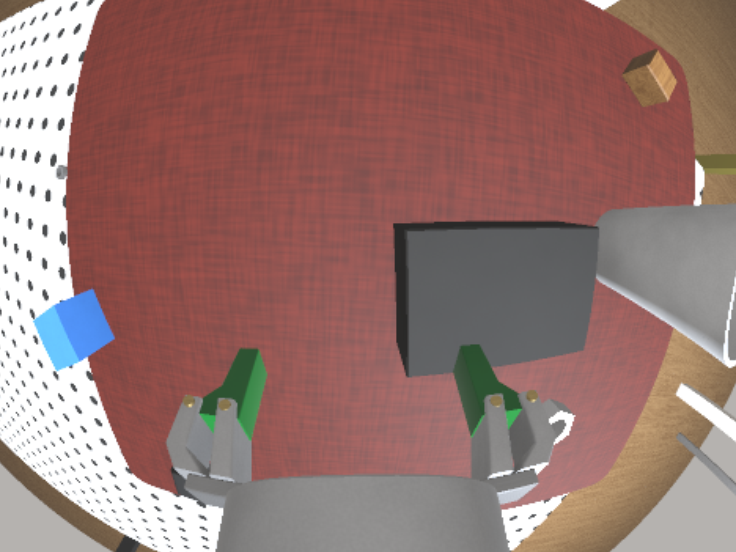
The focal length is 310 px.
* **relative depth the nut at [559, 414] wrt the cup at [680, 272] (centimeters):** 8.5
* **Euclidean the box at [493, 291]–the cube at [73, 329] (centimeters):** 24.0
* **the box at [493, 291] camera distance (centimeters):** 12.7
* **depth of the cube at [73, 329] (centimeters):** 13.0
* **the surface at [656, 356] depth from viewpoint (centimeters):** 19.1
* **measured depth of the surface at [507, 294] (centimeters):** 12.7
